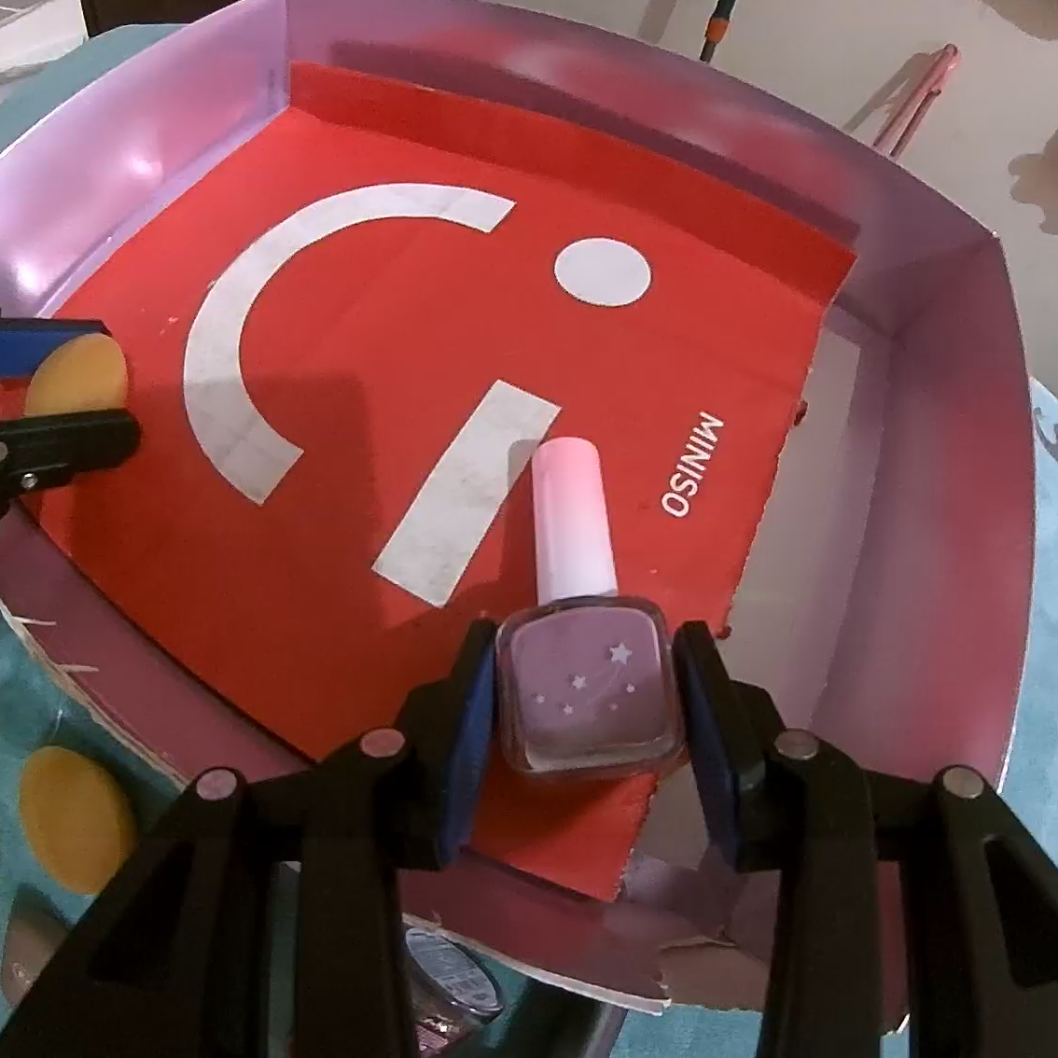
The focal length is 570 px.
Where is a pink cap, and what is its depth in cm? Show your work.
Location: (572, 529)
Endpoints: (535, 522), (607, 513)
Apparent span = sqrt((607 - 535)^2 + (522 - 513)^2) = 73 px
Physical span ≈ 1.7 cm
Depth = focal length * physical span / apparent span = 570 * 1.7 / 73 = 13.3 cm
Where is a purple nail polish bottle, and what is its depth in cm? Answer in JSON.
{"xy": [587, 693], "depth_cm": 10.2}
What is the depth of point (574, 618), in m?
0.111
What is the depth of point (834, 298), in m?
0.199
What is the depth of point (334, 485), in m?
0.139
